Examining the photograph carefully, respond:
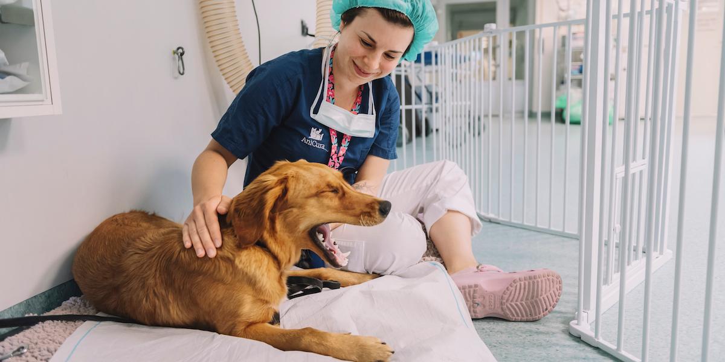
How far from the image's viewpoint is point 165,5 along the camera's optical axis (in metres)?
1.76

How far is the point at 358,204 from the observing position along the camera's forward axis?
3.86 feet

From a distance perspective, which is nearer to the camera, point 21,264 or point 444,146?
point 21,264

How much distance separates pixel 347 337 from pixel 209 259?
346 mm

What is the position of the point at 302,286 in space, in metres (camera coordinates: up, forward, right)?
(-0.30, 1.44, -0.17)

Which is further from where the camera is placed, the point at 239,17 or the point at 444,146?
the point at 444,146

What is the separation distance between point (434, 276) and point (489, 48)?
5.81 ft

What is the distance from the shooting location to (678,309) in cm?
111

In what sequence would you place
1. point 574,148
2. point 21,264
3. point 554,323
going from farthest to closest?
point 574,148 > point 554,323 > point 21,264

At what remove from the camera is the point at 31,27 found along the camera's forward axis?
109 cm

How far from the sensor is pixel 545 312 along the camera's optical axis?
61.1 inches

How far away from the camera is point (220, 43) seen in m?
1.92

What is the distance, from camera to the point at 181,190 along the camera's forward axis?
6.28 ft

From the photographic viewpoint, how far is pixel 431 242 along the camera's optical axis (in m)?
1.91

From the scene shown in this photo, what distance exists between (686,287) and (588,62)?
968 mm

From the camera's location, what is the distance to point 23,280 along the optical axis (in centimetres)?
127

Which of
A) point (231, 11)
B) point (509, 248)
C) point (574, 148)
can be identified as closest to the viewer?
point (231, 11)

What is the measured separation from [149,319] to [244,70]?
1.12 meters

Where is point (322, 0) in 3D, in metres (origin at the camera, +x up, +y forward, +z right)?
(0.87, 2.42, -0.19)

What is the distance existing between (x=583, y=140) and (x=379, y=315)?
0.78 metres

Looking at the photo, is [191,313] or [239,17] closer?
[191,313]

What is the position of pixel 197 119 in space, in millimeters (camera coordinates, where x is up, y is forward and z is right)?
(242, 1969, -645)

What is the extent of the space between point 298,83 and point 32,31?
69 centimetres
